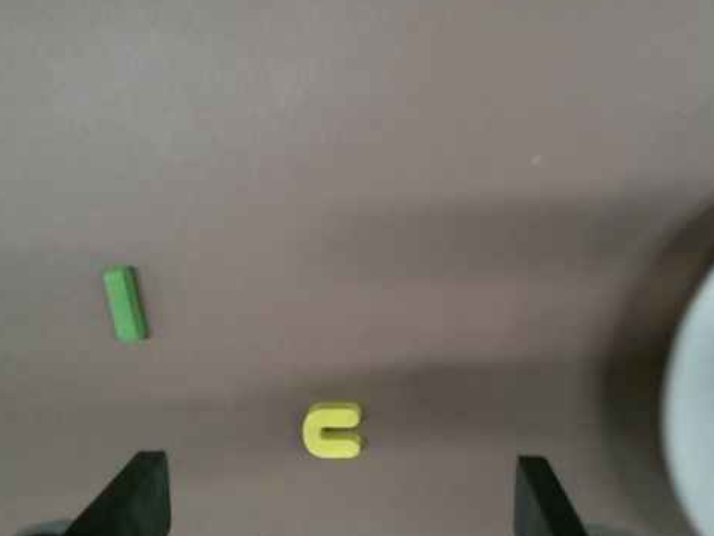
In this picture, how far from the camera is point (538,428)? Depth: 258 mm.
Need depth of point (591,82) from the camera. Estimated at 228 mm.
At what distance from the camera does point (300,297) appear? Estimated at 253 mm.
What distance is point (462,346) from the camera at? Approximately 253 mm.
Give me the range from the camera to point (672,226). Approximately 237 mm.
